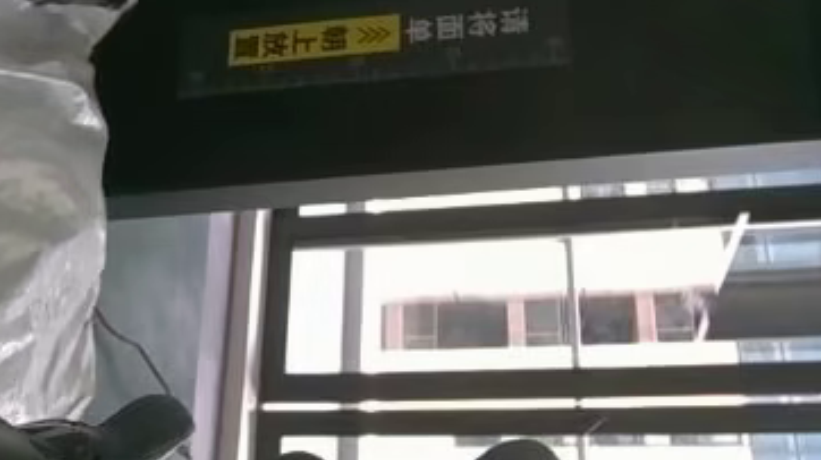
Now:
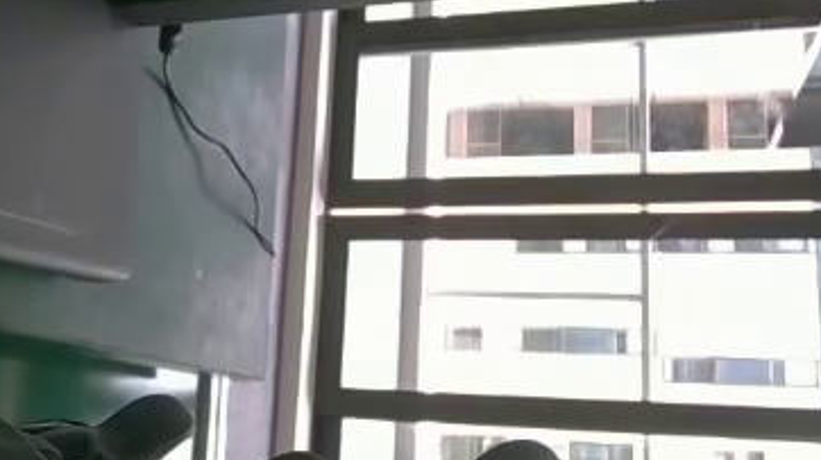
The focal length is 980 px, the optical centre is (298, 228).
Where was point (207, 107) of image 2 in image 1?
[122, 306]
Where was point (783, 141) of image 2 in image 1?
[709, 334]
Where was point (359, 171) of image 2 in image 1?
[292, 364]
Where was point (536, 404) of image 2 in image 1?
out of view
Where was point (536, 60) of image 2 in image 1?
[467, 254]
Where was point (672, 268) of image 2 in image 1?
out of view
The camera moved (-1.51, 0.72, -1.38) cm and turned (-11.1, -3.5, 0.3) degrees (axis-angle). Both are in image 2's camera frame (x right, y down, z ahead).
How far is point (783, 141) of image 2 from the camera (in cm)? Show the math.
In image 1: (709, 334)
Lens distortion: small
With the camera's turn undone = (709, 334) rotated by (11.1, 3.5, -0.3) degrees = (781, 141)
Disparity in x = 781 - 783 = -2 px, too small to triangulate
Depth by eye ≈ 273.4 cm
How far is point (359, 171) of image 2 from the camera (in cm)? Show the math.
In image 1: (292, 364)
Lens distortion: small
With the camera's turn undone = (292, 364) rotated by (11.1, 3.5, -0.3) degrees = (352, 173)
Disparity in x = 352 - 359 = -7 px, too small to triangulate
Depth by eye ≈ 311.2 cm
